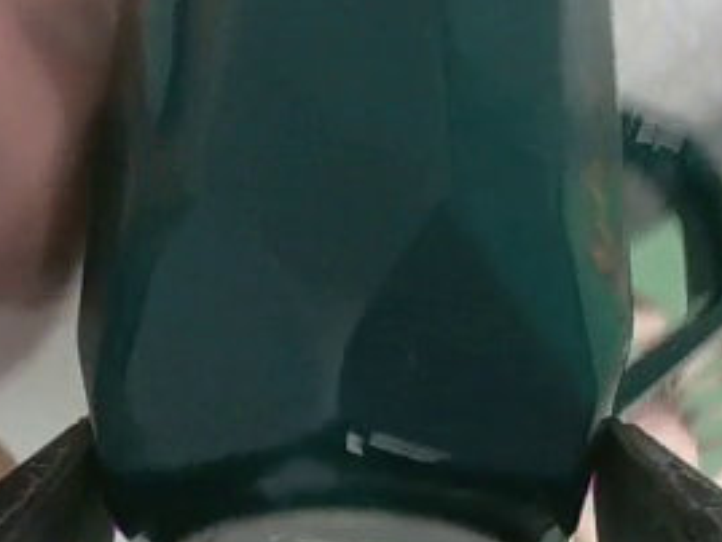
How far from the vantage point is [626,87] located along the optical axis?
229 millimetres

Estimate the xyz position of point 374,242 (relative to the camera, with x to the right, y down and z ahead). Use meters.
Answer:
(0.002, -0.003, 0.116)

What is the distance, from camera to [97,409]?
0.414ft

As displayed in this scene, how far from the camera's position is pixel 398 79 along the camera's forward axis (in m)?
0.12

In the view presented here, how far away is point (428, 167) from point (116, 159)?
0.136 ft

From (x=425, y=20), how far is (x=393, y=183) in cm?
2.3

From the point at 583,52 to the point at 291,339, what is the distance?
59 millimetres

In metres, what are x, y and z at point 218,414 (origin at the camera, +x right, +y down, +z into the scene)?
(-0.016, 0.016, 0.116)

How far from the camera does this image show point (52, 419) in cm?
24.2

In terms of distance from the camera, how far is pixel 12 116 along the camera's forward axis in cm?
13.3

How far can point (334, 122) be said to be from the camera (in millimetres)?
121

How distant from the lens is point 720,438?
24.5 cm

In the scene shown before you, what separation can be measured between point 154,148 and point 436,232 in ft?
0.12

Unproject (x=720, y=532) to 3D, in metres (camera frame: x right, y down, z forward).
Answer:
(0.035, 0.025, 0.100)

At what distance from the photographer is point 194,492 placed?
118mm

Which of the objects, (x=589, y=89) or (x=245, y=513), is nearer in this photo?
(x=245, y=513)

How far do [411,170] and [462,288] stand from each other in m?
0.01

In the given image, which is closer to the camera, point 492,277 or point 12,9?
point 492,277

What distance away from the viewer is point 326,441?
112 millimetres

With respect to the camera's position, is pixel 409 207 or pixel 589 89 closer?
pixel 409 207
